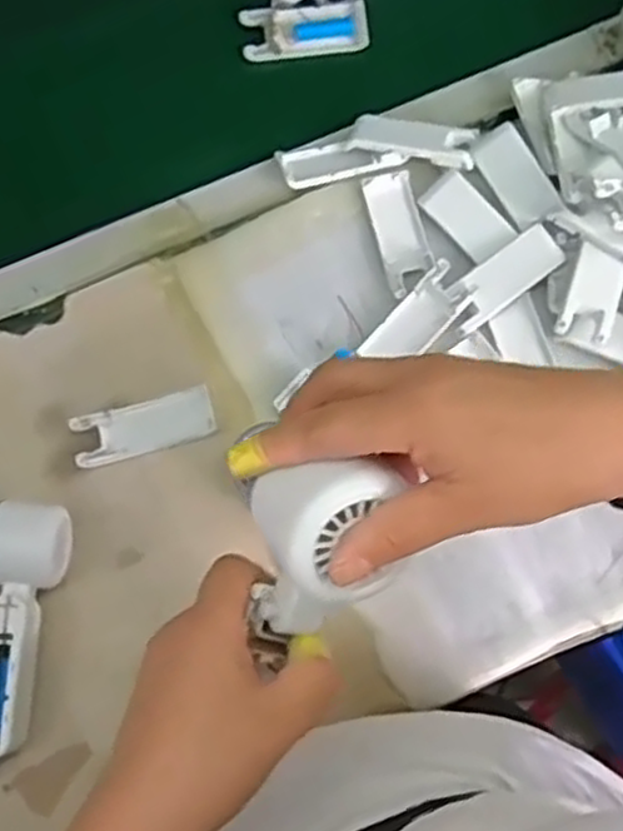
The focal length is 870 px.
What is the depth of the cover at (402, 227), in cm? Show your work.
Opposite edges: (378, 174), (412, 288)
Actual span ≈ 9.7 cm
Apparent span = √((412 − 378)² + (288 − 174)²) = 119 px
Distance from the camera = focal length × actual span ÷ apparent span = 870 × 9.7 ÷ 119 = 70.9 cm
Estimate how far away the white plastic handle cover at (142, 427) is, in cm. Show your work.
Opposite edges: (74, 459), (217, 423)
Actual span ≈ 11.3 cm
Apparent span = √((217 − 74)² + (459 − 423)²) = 147 px
Distance from the camera = focal length × actual span ÷ apparent span = 870 × 11.3 ÷ 147 = 66.9 cm
